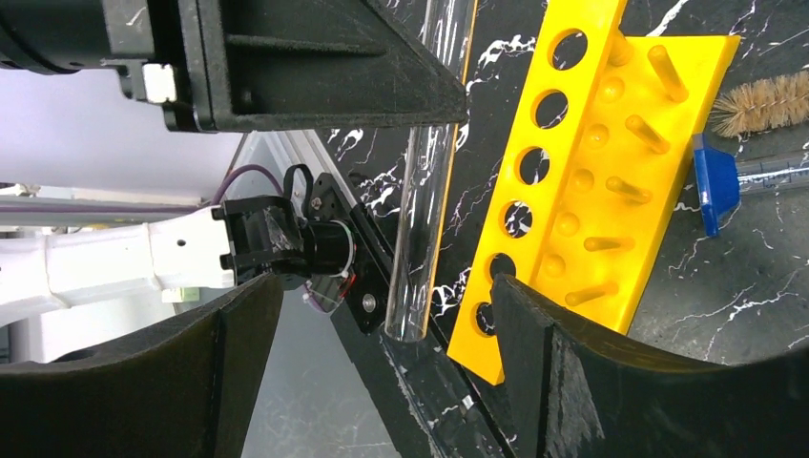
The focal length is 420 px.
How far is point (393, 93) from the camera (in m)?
0.137
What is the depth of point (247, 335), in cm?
11.7
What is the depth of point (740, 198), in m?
0.240
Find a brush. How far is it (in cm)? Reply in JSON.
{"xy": [762, 105], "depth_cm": 21.8}
